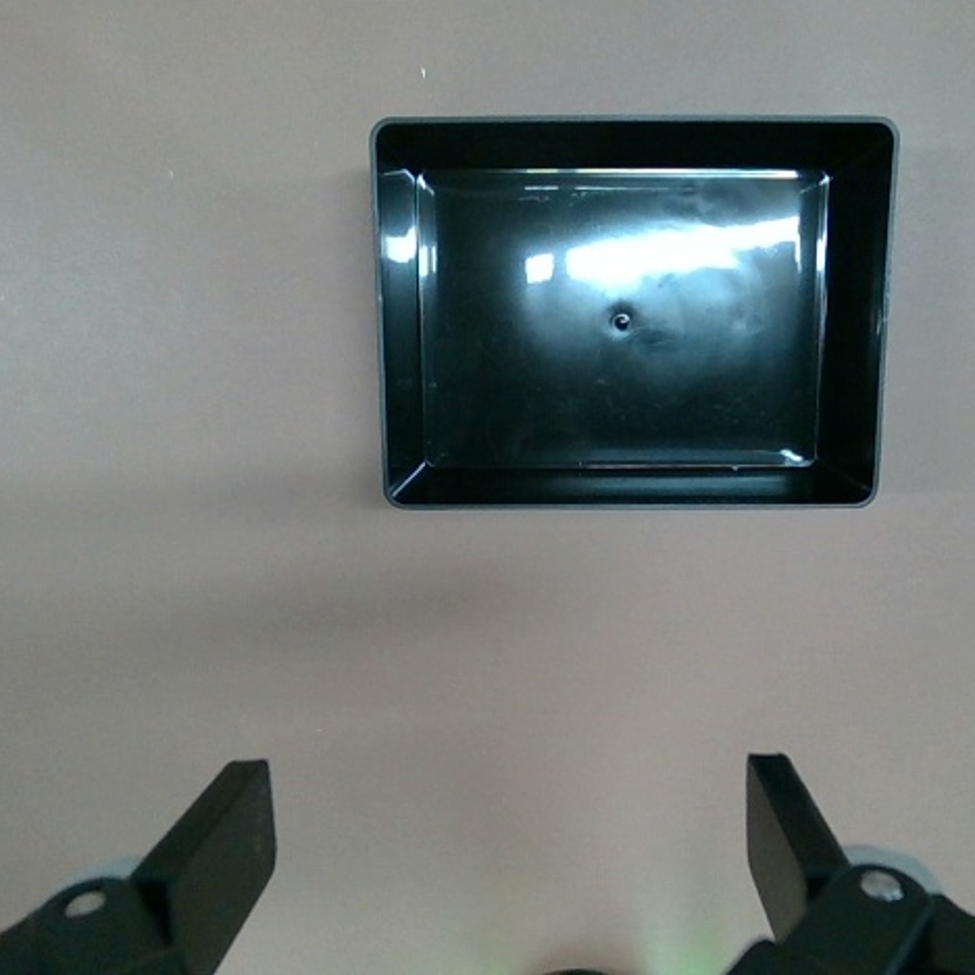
Question: From this vantage point, how far off is the glossy black plastic tray at (634, 309), in mm?
Answer: 596 mm

Question: Across, is the glossy black plastic tray at (634, 309) bigger than 200 mm? Write 1 for yes and 0 for no.
Answer: 1

